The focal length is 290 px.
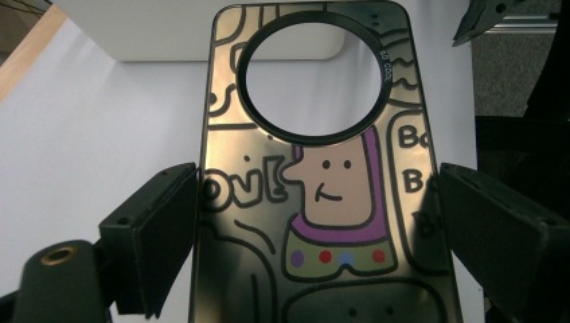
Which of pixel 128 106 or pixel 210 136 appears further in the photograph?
pixel 128 106

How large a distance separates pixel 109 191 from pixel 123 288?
234 millimetres

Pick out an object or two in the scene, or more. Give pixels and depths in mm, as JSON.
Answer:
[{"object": "case", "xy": [336, 189], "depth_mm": 87}, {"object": "tray", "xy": [168, 34], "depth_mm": 275}]

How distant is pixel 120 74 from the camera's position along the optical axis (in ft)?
1.077

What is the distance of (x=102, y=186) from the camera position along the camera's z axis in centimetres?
26.4

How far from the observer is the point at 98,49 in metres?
0.358

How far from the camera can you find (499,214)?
62 mm

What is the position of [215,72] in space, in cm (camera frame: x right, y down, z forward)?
(-2.4, -3.1, 10.1)

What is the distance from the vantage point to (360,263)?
8.0 centimetres

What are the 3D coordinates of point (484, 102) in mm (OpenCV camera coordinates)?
(613, -180, 891)

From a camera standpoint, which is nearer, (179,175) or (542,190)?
(179,175)

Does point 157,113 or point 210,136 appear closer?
point 210,136

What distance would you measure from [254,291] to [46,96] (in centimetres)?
39.2

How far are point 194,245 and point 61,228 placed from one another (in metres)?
0.241

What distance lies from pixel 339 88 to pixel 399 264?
0.203m

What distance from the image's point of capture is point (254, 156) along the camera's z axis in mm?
91

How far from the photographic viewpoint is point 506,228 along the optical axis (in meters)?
0.061

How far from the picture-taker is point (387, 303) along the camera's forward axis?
0.077m
